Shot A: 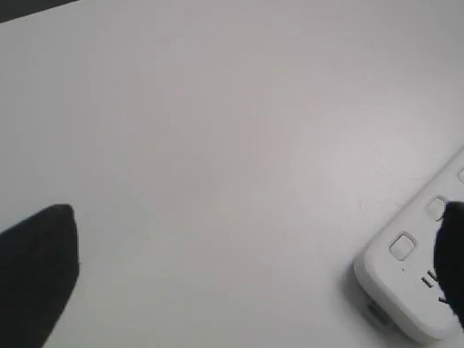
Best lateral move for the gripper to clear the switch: left.
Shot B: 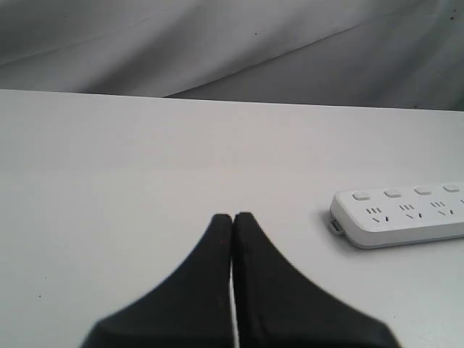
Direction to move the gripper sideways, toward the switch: right.
